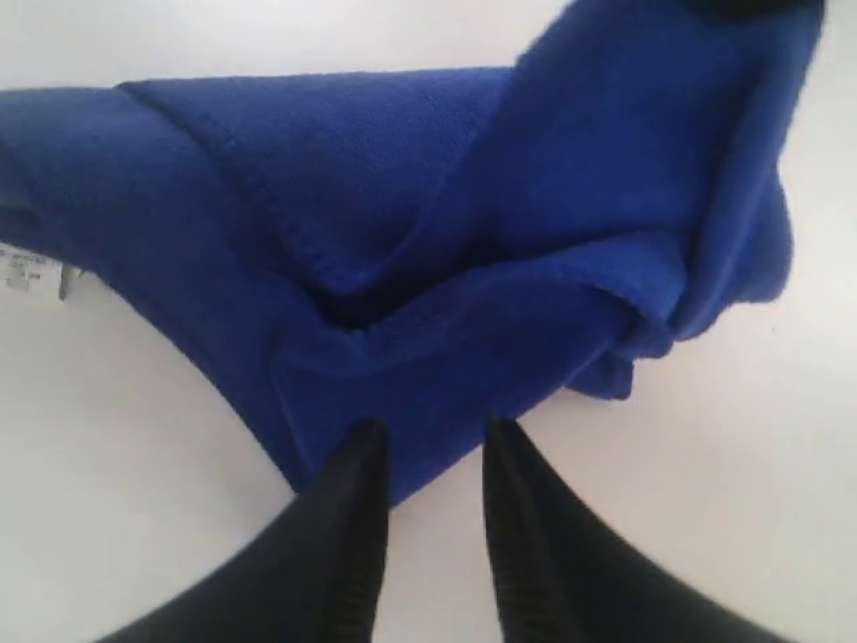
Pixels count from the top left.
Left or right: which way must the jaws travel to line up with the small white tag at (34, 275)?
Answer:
left
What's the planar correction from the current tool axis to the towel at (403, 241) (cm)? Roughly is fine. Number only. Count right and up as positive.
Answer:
[-1, 2]
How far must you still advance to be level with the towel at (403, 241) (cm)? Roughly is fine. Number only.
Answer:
7
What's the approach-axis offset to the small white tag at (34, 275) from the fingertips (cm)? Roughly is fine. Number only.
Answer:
9
